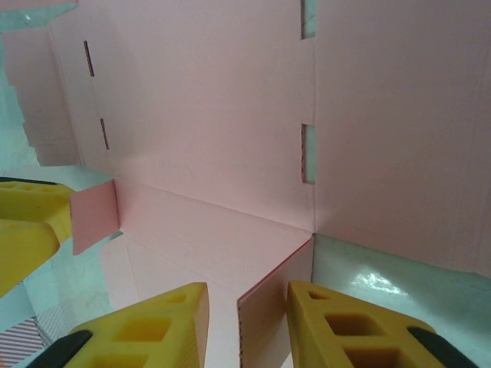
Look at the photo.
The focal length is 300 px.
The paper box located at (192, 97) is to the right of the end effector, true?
no
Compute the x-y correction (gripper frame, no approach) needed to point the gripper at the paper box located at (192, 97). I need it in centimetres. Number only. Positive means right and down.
-2.3, -4.9
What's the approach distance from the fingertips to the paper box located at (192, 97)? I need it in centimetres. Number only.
6.5
